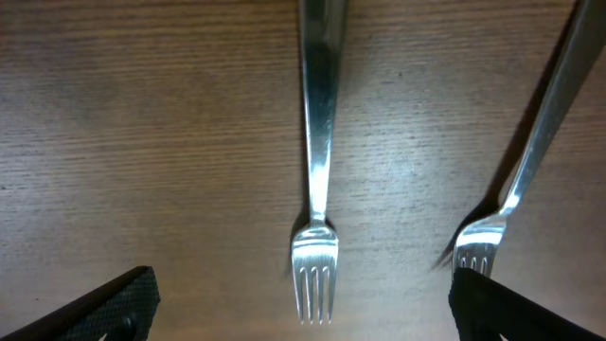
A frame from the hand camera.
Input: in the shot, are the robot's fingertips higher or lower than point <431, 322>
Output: Higher
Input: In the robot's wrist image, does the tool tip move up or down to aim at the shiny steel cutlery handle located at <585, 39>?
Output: Up
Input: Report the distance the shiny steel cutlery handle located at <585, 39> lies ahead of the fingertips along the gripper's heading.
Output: 5.3 cm
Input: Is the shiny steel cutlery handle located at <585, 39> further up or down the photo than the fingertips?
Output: Up
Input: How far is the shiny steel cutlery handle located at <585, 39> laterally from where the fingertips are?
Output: Right 10.7 cm
